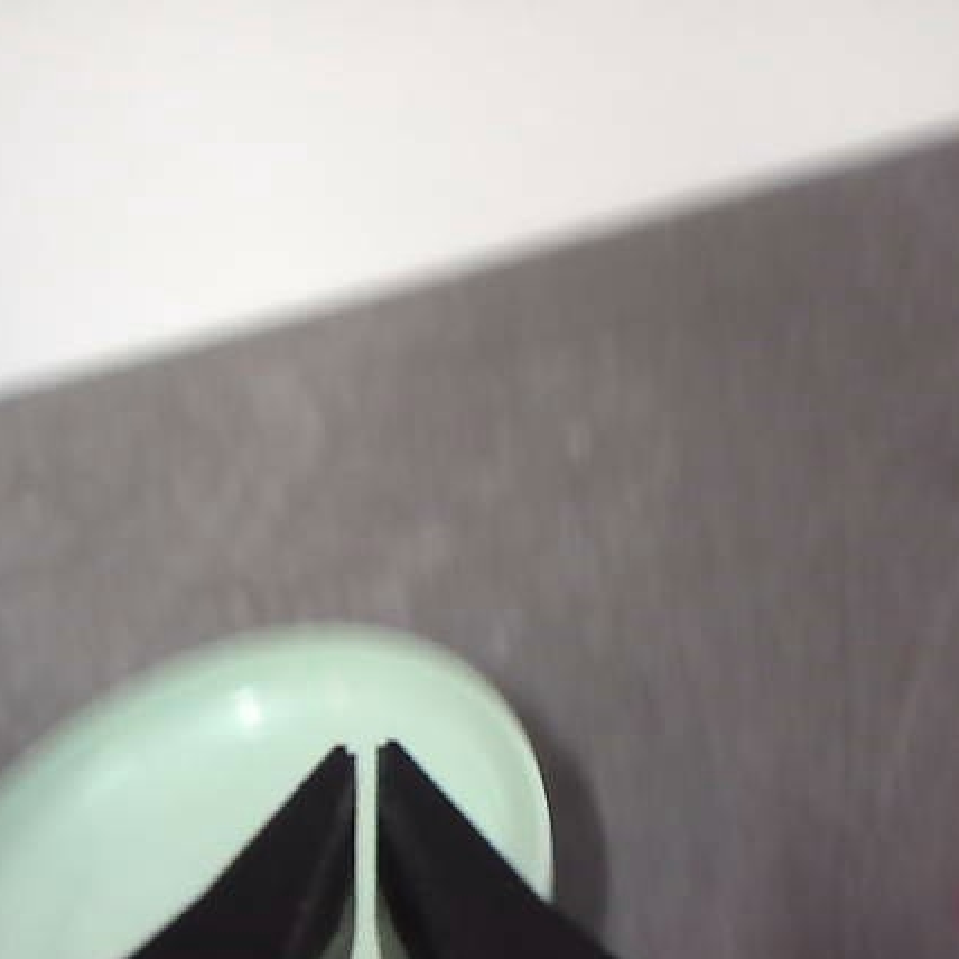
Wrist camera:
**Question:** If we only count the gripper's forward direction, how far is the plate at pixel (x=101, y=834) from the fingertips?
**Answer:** 17.5 centimeters.

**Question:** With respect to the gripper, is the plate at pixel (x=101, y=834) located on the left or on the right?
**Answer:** Going by the photo, left.

